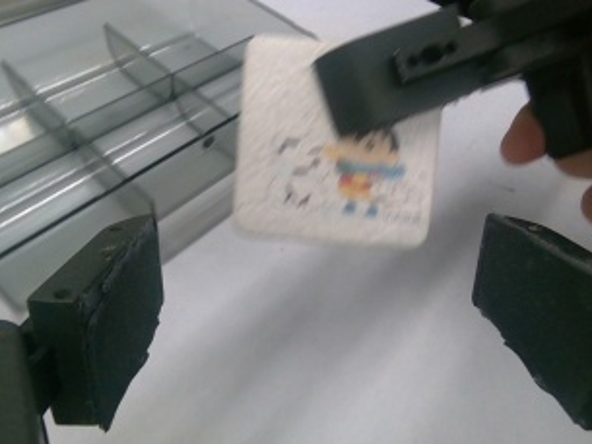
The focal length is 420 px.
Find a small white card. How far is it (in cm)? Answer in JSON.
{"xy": [330, 189], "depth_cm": 11.5}
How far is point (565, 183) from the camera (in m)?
0.24
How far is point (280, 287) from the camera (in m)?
0.18
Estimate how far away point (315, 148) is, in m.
0.12
